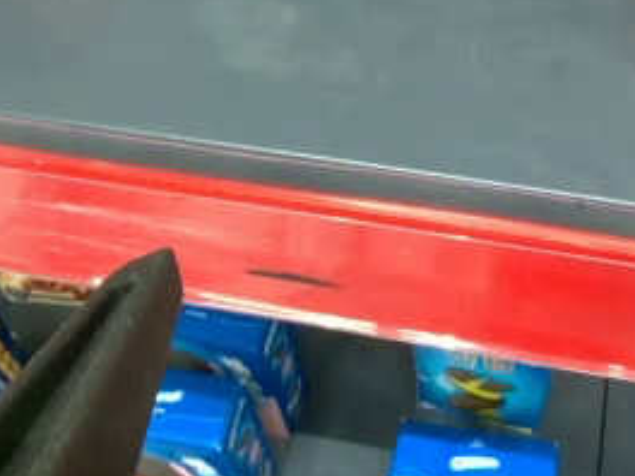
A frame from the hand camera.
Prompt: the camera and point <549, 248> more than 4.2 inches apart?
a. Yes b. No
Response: a

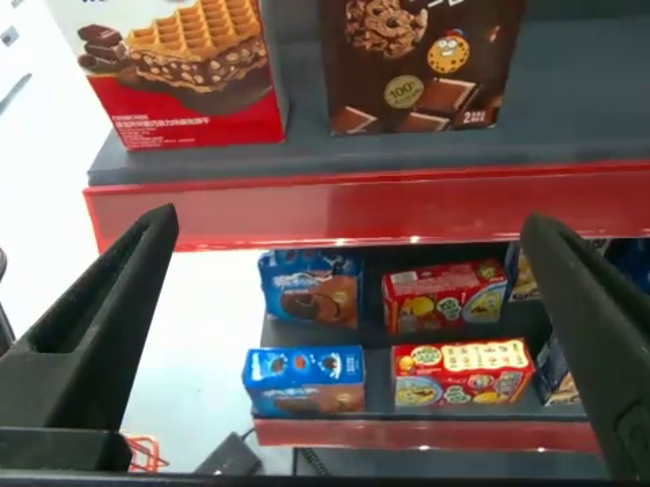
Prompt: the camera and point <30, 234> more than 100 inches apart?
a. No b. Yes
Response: a

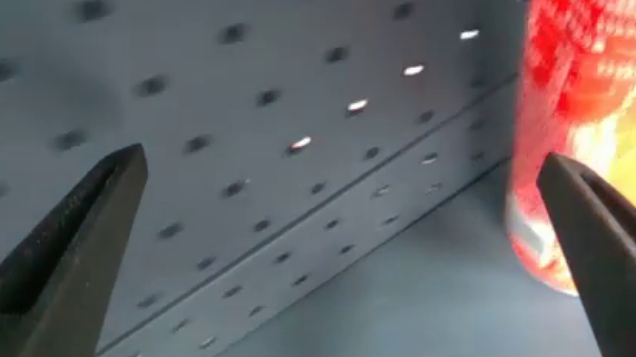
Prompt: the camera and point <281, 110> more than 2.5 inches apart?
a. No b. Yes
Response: b

